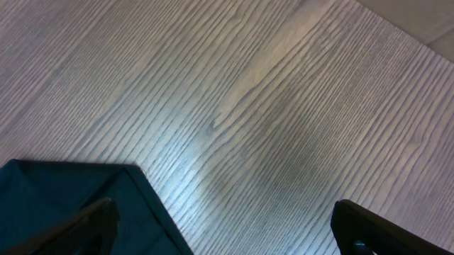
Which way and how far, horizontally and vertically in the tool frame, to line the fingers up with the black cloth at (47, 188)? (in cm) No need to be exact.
Left by 22 centimeters, down by 11 centimeters.
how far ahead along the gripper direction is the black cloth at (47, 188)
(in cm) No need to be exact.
15 centimeters.
